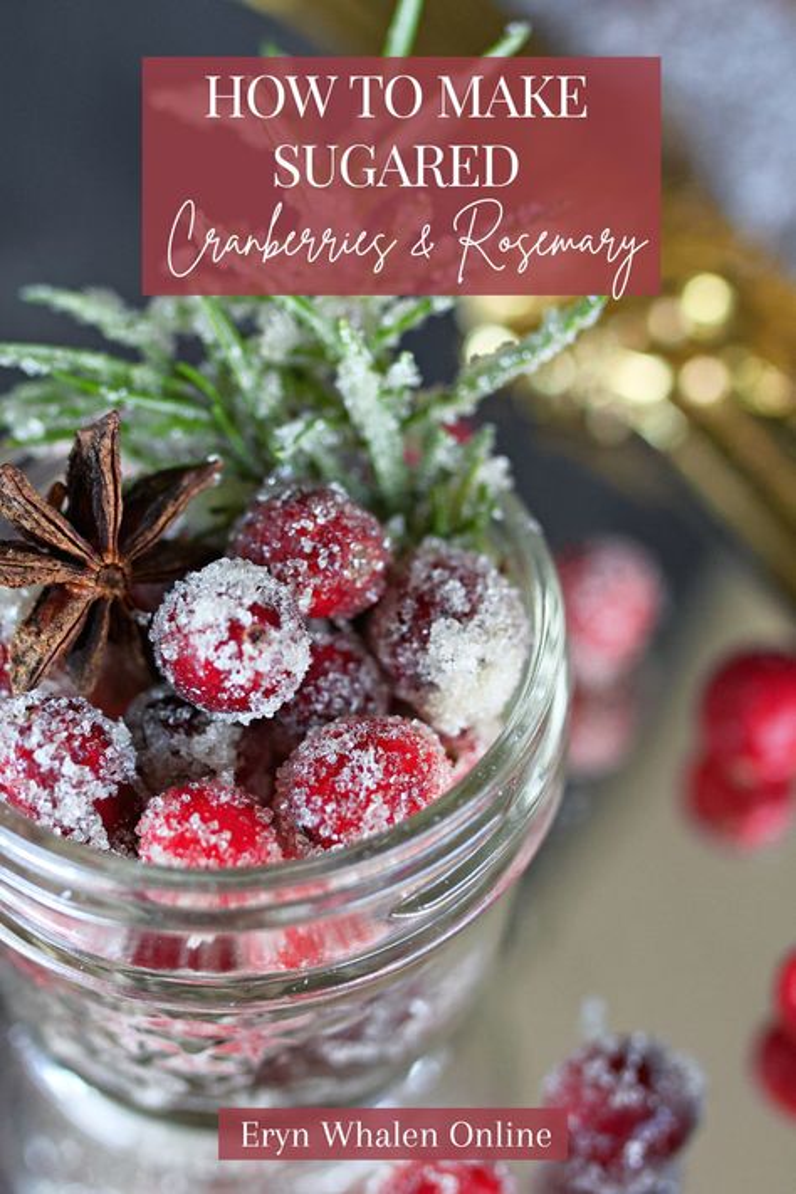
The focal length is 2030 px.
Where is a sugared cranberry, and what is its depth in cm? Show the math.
Location: (450, 637)
Edges: (434, 539), (467, 727)
Apparent size = sqrt((467 - 434)**2 + (727 - 539)**2) = 191 px
True size ~ 2.1 cm
Depth = focal length * true size / apparent size = 2030 * 2.1 / 191 = 22.3 cm
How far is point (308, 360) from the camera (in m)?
0.237
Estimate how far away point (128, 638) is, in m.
0.227
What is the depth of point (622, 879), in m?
0.306
